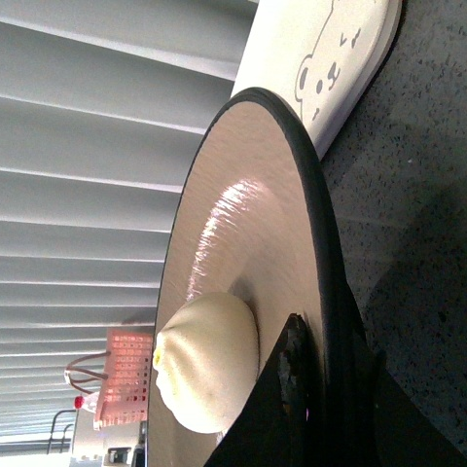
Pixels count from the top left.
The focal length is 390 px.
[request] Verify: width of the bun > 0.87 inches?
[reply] yes
